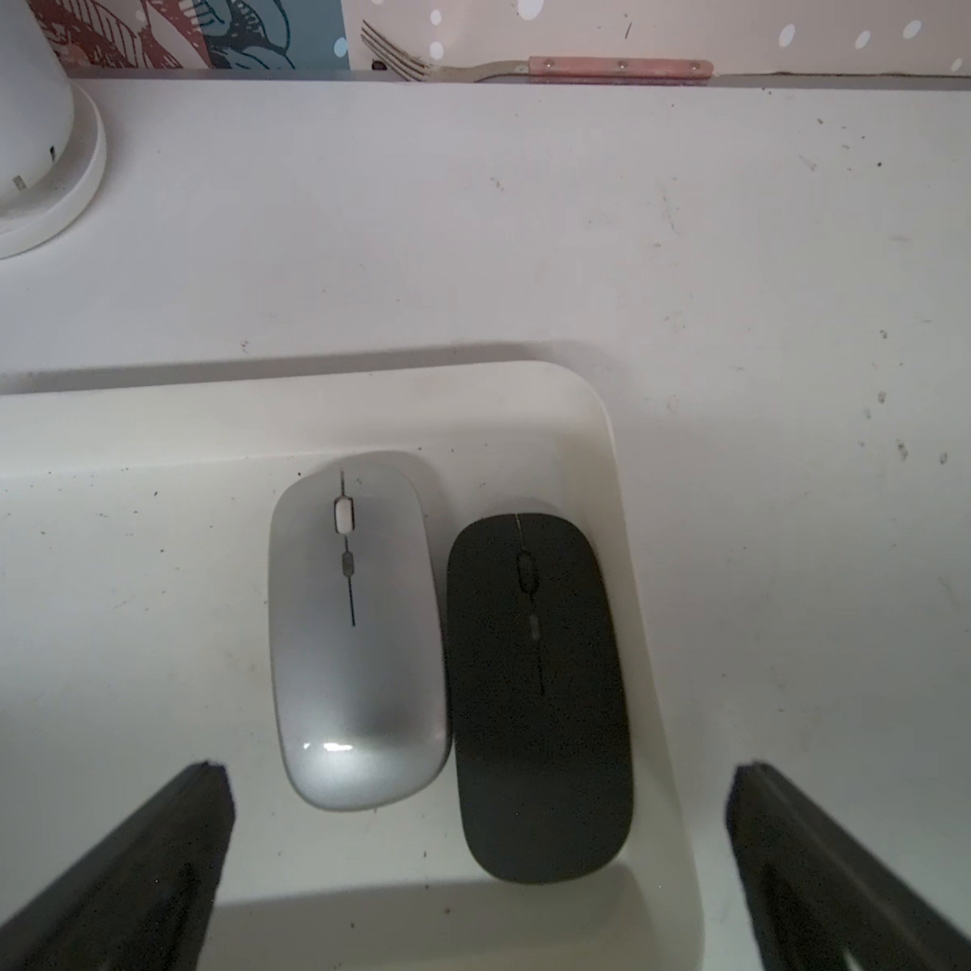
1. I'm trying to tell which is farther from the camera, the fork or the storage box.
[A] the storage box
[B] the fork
B
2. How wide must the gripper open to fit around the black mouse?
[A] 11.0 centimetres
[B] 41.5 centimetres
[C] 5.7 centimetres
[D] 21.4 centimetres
C
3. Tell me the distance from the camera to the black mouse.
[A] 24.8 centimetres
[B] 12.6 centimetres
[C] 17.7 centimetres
C
